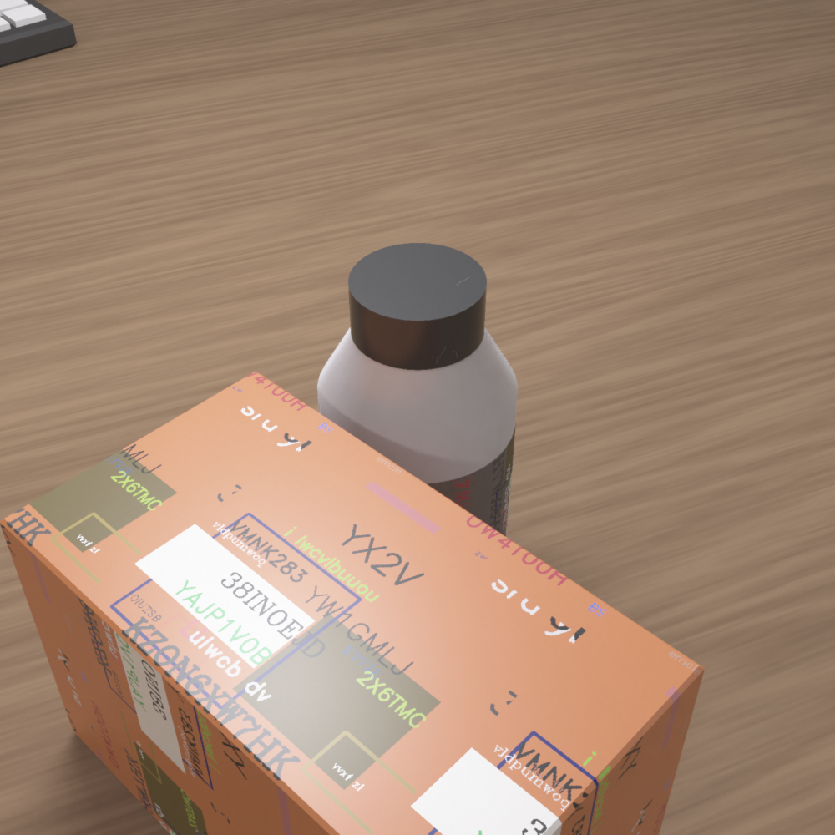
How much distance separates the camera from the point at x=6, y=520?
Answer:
8.6 inches.
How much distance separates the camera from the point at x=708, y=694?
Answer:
10.8 inches.
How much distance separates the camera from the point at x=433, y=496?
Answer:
8.7 inches.
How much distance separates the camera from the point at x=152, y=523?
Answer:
8.5 inches.
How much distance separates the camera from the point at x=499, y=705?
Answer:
7.3 inches.
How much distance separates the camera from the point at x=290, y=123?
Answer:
20.0 inches.
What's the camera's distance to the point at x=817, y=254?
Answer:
16.7 inches.
